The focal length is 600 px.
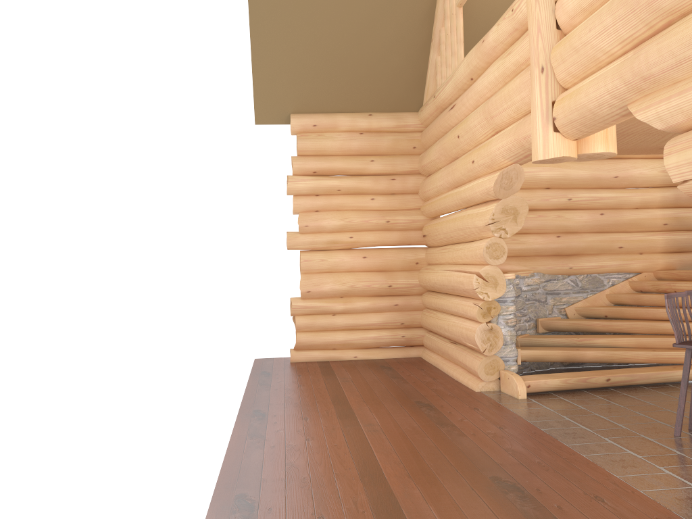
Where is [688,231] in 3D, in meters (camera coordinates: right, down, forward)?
(5.35, -0.44, 9.35)

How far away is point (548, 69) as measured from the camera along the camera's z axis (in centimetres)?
546

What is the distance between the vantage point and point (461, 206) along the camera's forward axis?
28.3ft

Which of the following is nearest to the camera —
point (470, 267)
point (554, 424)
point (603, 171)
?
point (554, 424)

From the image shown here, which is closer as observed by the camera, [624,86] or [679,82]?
[679,82]

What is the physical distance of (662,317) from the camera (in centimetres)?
846

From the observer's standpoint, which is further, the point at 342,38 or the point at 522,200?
the point at 342,38

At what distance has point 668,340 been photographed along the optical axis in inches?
319

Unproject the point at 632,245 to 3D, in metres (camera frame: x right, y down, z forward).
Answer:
(4.39, -0.21, 9.17)

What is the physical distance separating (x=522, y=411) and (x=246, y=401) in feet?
11.0

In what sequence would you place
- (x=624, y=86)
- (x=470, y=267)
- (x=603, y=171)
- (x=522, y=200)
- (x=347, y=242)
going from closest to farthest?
1. (x=624, y=86)
2. (x=522, y=200)
3. (x=470, y=267)
4. (x=603, y=171)
5. (x=347, y=242)

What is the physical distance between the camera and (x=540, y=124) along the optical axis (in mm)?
5515

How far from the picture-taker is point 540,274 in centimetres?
911

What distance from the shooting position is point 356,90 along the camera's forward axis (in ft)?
34.2

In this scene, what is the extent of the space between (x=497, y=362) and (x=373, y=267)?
354 cm

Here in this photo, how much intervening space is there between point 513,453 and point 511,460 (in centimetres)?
21

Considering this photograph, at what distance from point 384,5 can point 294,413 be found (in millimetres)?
6531

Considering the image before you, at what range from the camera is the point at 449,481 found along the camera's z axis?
15.0ft

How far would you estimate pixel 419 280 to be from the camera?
34.8 feet

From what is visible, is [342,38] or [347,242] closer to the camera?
[342,38]

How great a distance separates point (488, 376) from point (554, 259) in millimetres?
2474

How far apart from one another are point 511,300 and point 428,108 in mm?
3852

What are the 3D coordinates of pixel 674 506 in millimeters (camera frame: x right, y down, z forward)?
(2189, 1648, 3999)
